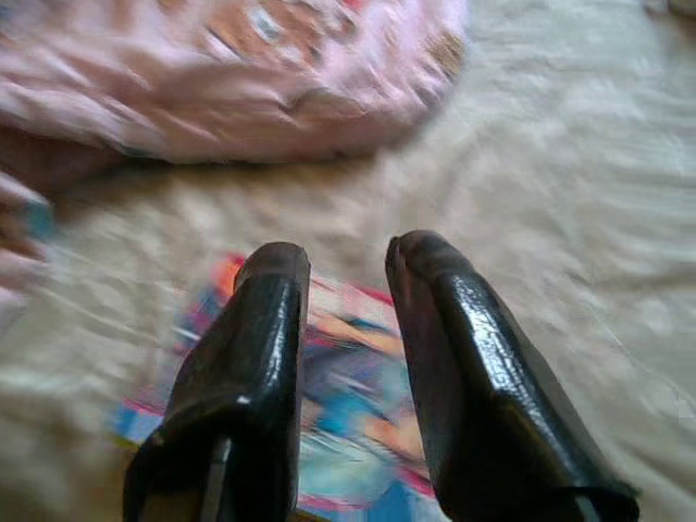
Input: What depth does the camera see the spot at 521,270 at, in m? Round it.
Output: 0.34 metres
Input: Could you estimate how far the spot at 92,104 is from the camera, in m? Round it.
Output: 0.36 metres
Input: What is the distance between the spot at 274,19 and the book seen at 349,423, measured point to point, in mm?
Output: 538 millimetres
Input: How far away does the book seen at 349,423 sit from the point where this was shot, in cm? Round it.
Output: 26 centimetres
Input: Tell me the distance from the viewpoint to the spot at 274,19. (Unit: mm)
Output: 580 millimetres
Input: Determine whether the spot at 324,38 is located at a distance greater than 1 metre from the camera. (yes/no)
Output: no
